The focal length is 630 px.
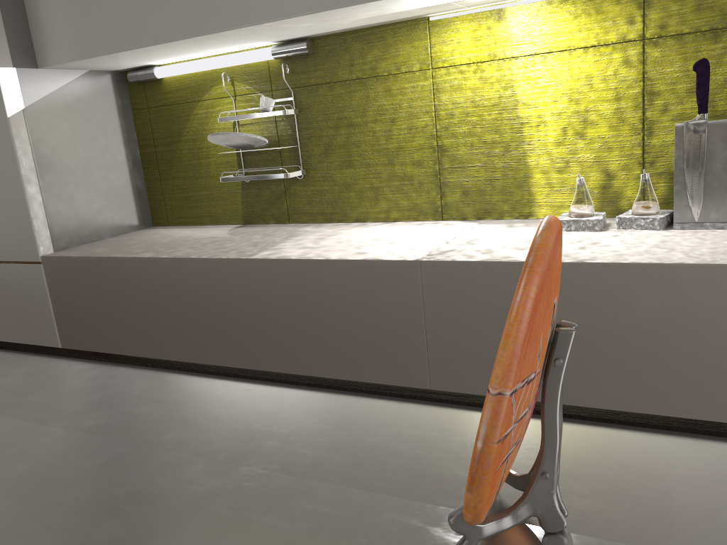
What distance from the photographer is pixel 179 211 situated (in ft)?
7.29

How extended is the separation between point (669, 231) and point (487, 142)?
0.52 m

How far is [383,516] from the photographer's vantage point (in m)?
0.42

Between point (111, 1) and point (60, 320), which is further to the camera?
point (60, 320)

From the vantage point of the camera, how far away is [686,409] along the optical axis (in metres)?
1.16

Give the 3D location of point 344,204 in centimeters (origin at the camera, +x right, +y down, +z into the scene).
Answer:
(-6, -21, 191)

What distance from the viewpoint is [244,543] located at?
15.9 inches

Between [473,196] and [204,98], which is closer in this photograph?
[473,196]

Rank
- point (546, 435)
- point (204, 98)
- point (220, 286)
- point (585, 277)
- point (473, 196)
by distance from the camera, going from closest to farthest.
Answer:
point (546, 435)
point (585, 277)
point (220, 286)
point (473, 196)
point (204, 98)

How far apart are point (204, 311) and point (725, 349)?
3.91ft

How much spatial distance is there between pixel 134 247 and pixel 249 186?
0.41 meters

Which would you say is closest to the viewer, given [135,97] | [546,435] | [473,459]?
[473,459]

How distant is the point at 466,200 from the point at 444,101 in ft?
0.89

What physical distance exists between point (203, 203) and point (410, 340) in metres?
1.08

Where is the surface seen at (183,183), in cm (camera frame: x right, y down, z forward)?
(-62, -31, 218)

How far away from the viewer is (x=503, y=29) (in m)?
1.58

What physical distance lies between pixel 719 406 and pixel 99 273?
157 cm

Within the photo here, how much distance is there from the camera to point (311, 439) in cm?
53

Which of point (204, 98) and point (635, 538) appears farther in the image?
point (204, 98)

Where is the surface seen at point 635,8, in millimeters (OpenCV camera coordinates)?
(621, -603, 1439)

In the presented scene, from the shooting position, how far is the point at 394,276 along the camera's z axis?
137cm

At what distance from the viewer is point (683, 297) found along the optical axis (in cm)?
112

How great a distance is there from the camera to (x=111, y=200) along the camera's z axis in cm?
213
